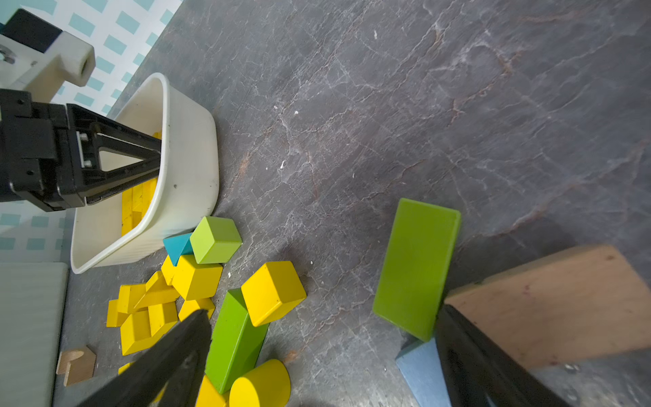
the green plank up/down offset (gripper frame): Up: 10 mm.
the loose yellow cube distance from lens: 153 mm.
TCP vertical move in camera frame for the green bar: Down.
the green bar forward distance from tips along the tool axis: 42 mm.
